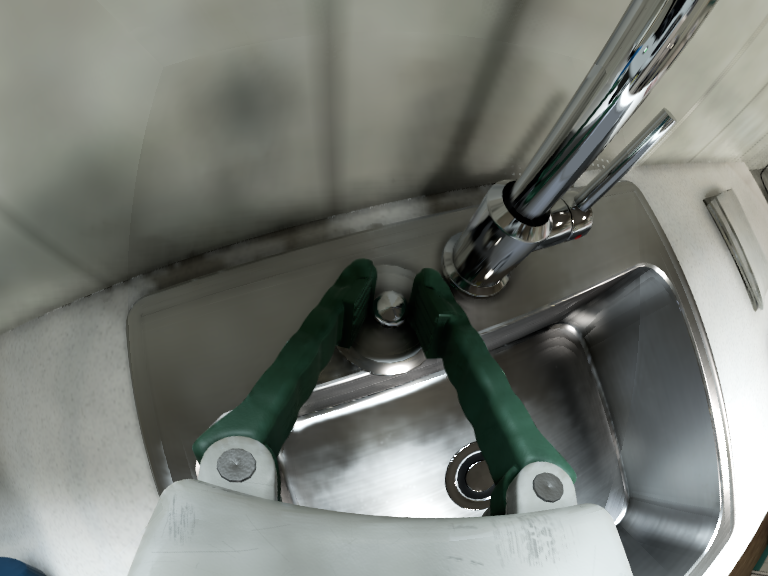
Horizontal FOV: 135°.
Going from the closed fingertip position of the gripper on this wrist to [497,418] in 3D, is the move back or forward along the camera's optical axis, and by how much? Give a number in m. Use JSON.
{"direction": "back", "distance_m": 0.083}

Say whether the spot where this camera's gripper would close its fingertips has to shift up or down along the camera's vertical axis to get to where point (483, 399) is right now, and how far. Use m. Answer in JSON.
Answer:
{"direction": "down", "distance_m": 0.037}

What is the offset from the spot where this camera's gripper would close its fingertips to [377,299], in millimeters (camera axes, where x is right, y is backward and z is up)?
(-8, 6, -4)

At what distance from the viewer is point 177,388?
0.182 m

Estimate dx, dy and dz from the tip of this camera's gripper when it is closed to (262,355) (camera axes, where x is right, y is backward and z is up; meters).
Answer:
(-0.083, -0.021, -0.042)

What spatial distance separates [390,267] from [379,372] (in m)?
0.064

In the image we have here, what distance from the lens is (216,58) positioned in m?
0.095

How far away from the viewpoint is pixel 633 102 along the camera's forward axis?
0.249 feet

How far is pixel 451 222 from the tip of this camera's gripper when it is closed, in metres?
0.097

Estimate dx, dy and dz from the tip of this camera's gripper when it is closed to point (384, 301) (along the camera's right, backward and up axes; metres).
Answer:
(-0.004, 0.007, -0.005)

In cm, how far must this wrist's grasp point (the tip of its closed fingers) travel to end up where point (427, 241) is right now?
7.6

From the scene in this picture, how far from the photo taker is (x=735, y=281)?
28.4 centimetres

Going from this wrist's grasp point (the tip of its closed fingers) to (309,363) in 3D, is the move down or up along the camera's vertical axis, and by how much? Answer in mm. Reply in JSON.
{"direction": "down", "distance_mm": 23}

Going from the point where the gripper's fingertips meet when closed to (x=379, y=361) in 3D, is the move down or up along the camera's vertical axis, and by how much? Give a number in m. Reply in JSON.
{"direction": "down", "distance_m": 0.039}

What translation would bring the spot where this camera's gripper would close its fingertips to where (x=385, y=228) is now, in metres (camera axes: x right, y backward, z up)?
(-0.003, -0.059, 0.045)

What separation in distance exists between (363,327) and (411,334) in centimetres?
2.8

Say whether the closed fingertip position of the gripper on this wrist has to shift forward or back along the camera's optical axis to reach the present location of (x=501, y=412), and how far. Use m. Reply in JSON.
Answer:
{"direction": "back", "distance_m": 0.083}

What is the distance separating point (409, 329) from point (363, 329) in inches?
1.03

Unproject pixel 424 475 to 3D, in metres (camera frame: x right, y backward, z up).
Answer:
(0.047, -0.332, -0.216)

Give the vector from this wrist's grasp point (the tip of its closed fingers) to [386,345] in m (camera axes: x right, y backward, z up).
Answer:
(-0.003, -0.004, -0.031)
